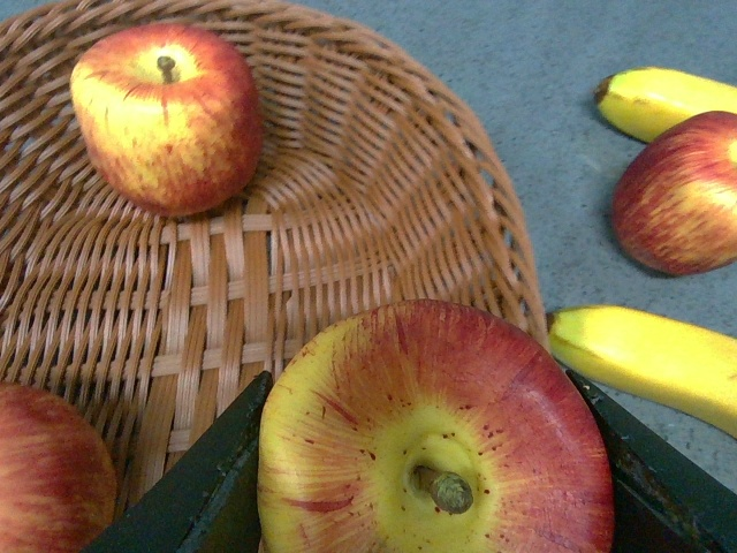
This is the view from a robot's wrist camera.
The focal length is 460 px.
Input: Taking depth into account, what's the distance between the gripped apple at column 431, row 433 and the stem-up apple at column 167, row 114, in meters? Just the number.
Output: 0.142
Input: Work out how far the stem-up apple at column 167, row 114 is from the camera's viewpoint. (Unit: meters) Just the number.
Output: 0.158
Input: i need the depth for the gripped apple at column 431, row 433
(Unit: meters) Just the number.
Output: 0.074
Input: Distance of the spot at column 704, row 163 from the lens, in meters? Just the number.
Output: 0.194
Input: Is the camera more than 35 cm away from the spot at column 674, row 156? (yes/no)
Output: no
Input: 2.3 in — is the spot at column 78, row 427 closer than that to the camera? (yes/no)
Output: no
